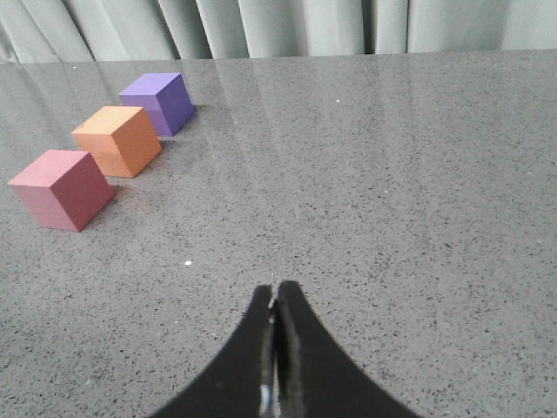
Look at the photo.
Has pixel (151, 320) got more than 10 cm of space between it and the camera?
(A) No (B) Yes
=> B
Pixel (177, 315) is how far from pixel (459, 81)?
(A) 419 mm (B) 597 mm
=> A
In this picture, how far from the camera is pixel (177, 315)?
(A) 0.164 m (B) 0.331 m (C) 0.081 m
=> B
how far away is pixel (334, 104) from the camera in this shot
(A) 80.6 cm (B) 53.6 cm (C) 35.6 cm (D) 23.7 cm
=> B
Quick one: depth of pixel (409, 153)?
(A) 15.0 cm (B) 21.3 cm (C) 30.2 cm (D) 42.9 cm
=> D
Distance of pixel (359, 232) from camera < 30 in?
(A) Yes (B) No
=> A
